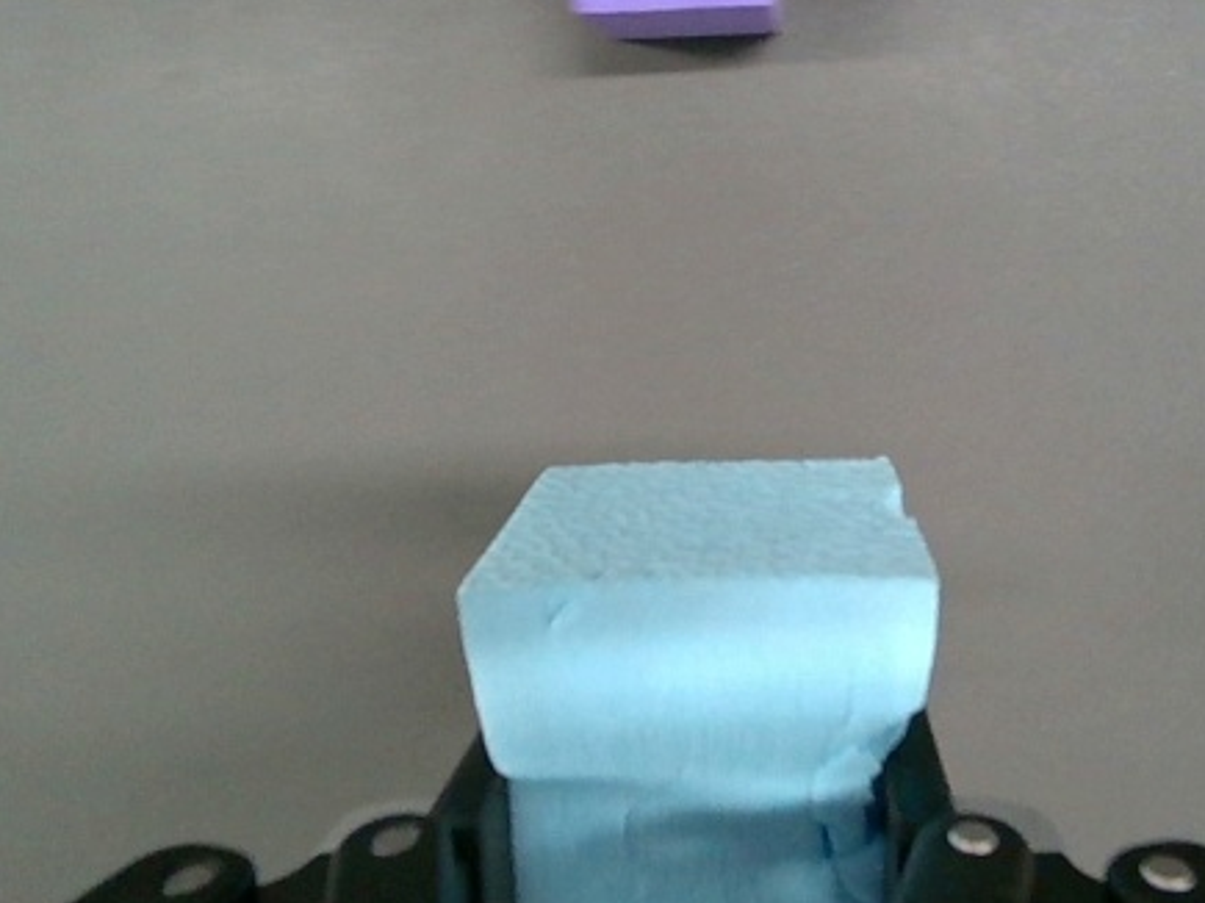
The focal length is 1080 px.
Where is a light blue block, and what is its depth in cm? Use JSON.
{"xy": [699, 641], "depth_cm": 13.3}
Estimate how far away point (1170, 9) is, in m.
0.379
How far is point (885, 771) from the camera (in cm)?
13.5
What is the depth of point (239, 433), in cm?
42.4
